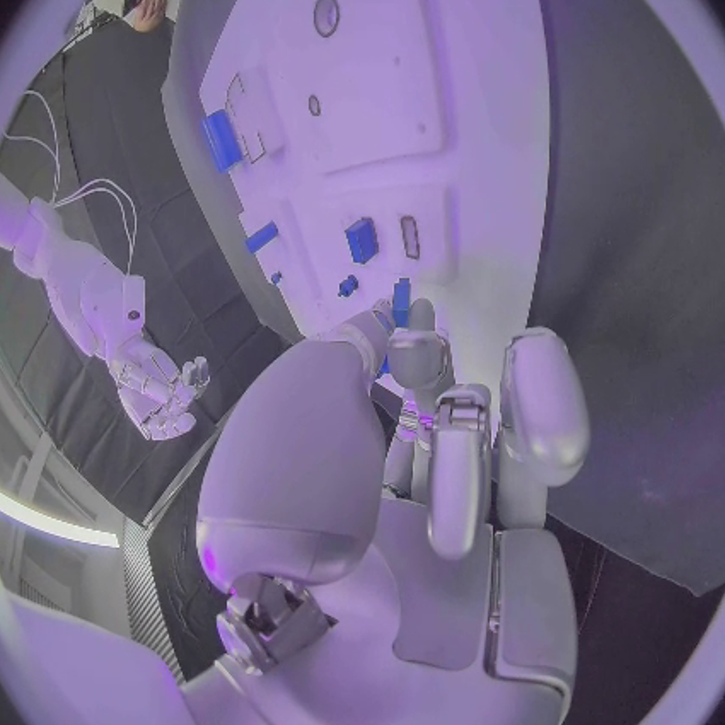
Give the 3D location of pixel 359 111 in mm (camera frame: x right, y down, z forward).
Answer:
(-3, -119, 107)

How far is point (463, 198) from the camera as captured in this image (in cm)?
10.7

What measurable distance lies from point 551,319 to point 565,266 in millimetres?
31

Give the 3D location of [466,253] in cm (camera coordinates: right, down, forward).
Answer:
(6.3, -5.3, 12.6)

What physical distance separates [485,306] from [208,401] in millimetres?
1560

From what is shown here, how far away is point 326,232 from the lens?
209mm

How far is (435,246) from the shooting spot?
132 mm

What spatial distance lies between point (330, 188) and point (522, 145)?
14.4 centimetres

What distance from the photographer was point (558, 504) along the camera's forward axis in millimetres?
184

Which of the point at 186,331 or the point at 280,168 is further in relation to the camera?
the point at 186,331

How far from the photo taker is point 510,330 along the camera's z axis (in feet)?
0.433

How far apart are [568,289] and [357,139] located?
0.476ft

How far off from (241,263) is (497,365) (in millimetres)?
597

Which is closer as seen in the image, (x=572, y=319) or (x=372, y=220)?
(x=572, y=319)

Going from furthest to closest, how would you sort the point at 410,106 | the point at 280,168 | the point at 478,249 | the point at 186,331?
the point at 186,331
the point at 280,168
the point at 478,249
the point at 410,106

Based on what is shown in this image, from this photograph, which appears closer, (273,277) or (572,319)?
(572,319)

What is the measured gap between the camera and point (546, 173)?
0.070 meters

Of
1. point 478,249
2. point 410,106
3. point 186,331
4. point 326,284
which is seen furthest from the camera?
point 186,331

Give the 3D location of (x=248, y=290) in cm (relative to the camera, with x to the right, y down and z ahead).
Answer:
(-34.8, -17.4, 64.3)

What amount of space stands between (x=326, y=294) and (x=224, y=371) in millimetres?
1317

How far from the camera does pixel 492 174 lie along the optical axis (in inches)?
3.50

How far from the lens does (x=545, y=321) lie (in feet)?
0.384

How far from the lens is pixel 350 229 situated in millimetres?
152
